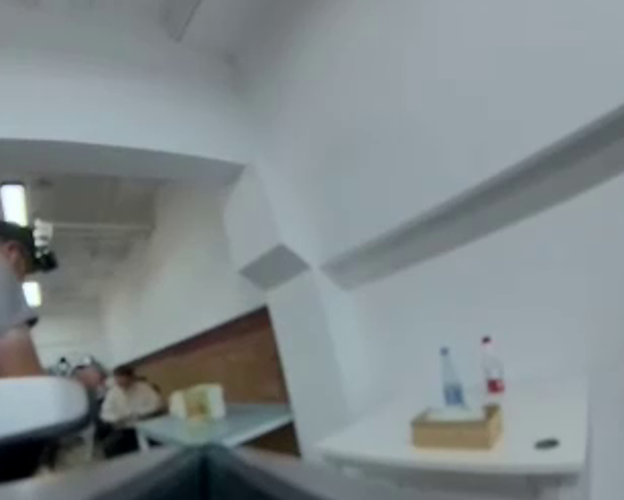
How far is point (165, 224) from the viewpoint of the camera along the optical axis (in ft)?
10.158

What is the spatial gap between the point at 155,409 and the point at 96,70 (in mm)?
2891

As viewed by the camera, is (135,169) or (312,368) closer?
(135,169)

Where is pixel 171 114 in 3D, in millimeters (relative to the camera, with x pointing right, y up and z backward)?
(-652, 705, -1394)

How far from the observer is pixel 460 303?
1.253 metres

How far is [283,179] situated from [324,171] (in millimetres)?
278

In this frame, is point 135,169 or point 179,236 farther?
point 179,236

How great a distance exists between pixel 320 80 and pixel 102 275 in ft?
17.266

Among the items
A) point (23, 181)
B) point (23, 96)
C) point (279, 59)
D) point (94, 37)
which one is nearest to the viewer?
point (23, 96)

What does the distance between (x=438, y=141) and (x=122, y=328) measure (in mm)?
5024

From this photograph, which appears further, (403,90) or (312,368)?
(312,368)

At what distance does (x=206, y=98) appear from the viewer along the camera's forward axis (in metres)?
1.658

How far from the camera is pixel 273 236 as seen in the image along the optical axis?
1.522 m

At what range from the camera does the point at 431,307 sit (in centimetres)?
133.2

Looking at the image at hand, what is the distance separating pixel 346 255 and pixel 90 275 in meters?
5.239

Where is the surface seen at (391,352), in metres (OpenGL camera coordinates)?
(0.382, -0.459, -1.430)

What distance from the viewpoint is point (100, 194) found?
284.6cm

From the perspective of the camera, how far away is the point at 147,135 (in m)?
1.220

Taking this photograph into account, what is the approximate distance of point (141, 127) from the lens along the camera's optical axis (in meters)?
1.215

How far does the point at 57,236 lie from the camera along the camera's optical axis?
3064 mm

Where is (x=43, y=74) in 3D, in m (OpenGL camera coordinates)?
(-1.103, 0.871, -0.961)

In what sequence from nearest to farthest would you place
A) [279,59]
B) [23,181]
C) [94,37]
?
[94,37]
[279,59]
[23,181]

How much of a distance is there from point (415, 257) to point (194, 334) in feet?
6.591
